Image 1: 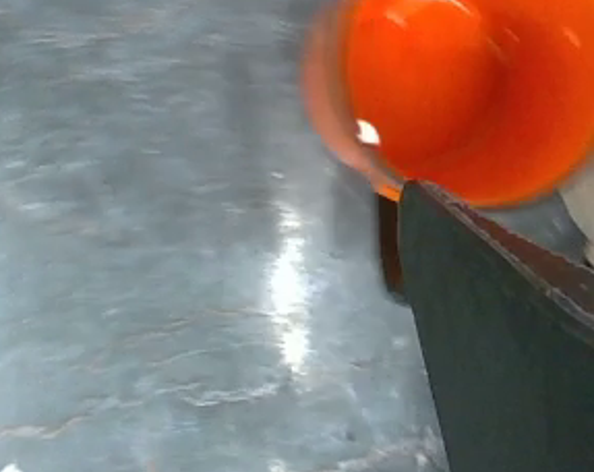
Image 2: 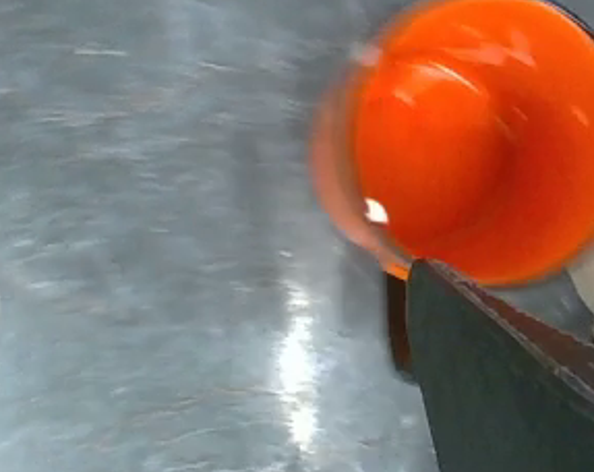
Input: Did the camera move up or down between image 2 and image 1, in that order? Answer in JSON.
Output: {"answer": "down"}
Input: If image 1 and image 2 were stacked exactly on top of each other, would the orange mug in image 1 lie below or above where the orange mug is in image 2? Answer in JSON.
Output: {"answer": "above"}
